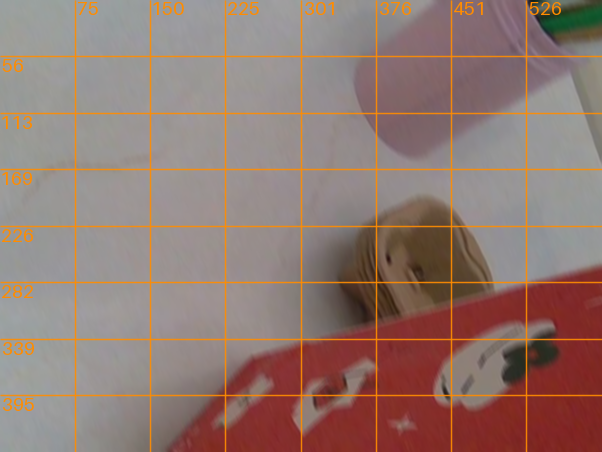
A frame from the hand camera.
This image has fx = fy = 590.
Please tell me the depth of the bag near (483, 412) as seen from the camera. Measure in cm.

Approximately 15.0 cm.

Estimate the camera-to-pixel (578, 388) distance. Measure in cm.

Approximately 13.5 cm.

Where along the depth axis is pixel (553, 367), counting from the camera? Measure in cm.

Approximately 14.8 cm.

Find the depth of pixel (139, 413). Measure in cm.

Approximately 30.4 cm.

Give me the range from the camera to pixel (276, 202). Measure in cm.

Approximately 41.2 cm.

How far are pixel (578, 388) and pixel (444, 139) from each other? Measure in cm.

Approximately 38.7 cm.

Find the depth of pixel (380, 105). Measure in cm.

Approximately 49.2 cm.

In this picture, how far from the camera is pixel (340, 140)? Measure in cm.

Approximately 47.5 cm.

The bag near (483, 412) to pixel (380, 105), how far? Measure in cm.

Approximately 37.4 cm.

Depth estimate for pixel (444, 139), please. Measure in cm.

Approximately 50.2 cm.

